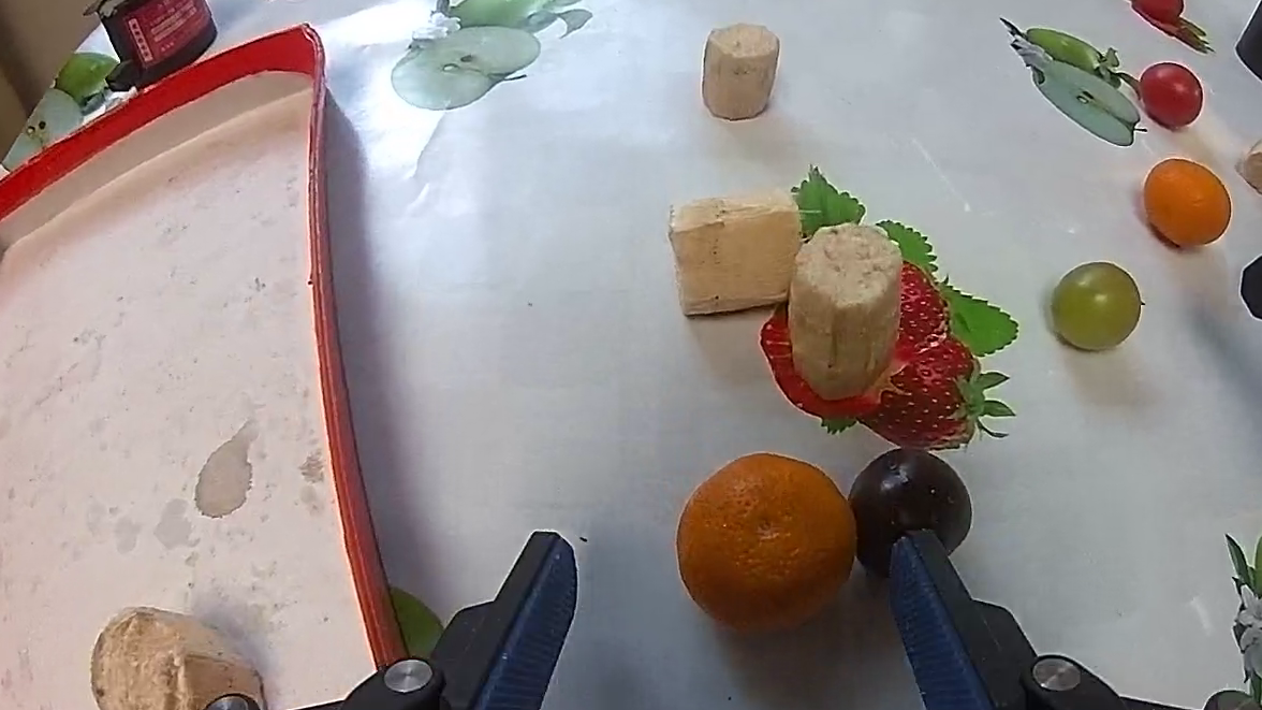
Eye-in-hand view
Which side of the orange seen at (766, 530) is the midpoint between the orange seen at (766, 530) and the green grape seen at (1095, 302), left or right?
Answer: right
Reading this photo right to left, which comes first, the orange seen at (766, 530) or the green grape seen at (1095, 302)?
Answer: the green grape
